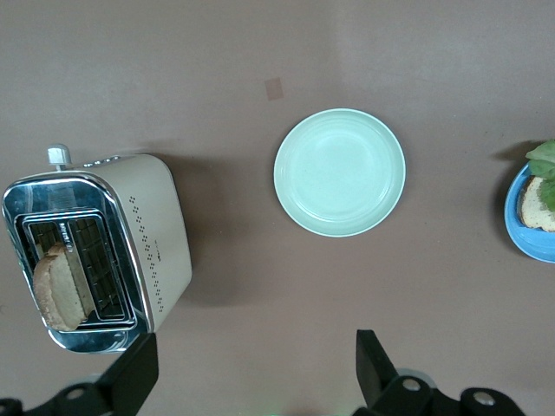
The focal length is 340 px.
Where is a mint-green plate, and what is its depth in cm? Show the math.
Location: (340, 169)
Edge pixels: (293, 219), (385, 126)
Span in the image = √((385 - 293)² + (219 - 126)²) = 131 px
Real span ≈ 19.9 cm
Distance = focal length × real span / span in the image = 340 × 19.9 / 131 = 51.6 cm
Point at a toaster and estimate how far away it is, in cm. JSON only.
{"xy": [110, 208], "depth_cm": 38.8}
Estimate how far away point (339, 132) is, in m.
0.510
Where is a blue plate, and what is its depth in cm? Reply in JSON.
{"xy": [534, 242], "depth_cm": 53.7}
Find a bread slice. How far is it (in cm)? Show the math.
Location: (61, 288)
Edge pixels: (47, 251), (74, 328)
Span in the image = √((74 - 47)² + (328 - 251)²) = 82 px
Real span ≈ 10.0 cm
Distance = focal length × real span / span in the image = 340 × 10.0 / 82 = 41.5 cm
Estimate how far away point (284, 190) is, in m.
0.537
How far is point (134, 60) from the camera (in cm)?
51.0
